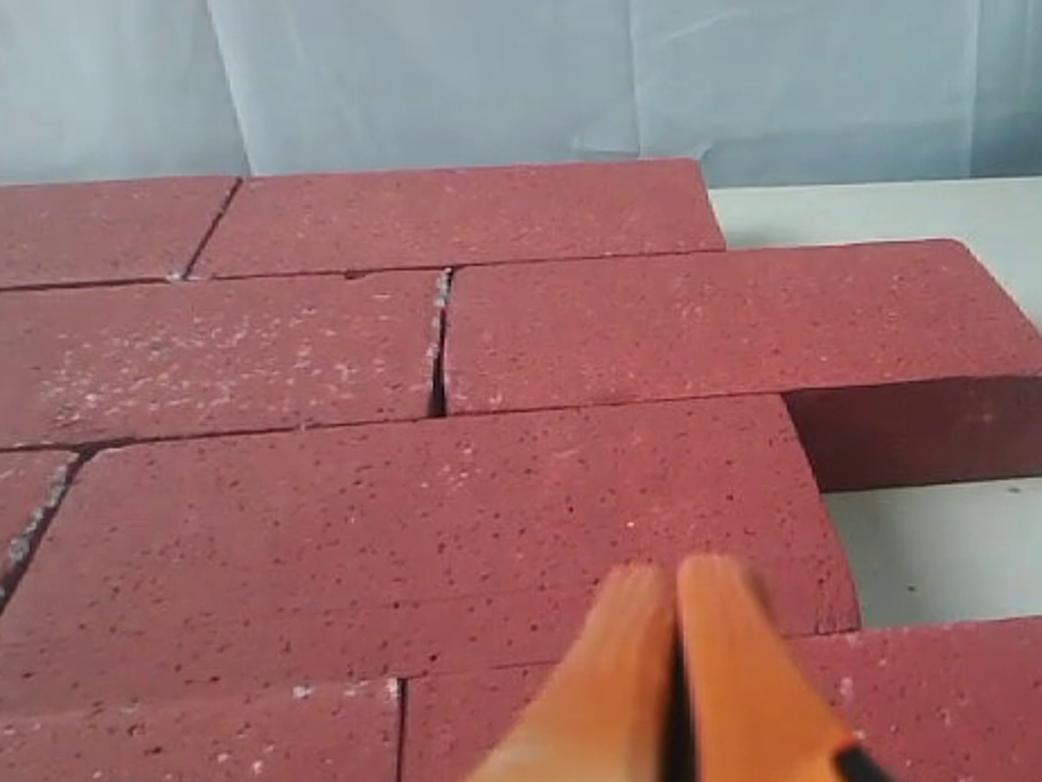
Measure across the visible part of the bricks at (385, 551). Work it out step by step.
True size ~ 23.6 cm
Edges: (21, 585), (827, 511)
Size in the image = sqrt((827 - 21)**2 + (585 - 511)**2) = 809 px
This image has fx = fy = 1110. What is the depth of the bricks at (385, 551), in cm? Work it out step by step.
Distance from the camera = focal length * true size / size in the image = 1110 * 23.6 / 809 = 32.4 cm
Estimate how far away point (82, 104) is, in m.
0.684
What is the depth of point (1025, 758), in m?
0.263
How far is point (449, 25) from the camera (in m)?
0.677
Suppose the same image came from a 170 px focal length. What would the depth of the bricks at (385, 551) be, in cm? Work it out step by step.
Distance from the camera = focal length * true size / size in the image = 170 * 23.6 / 809 = 5.0 cm
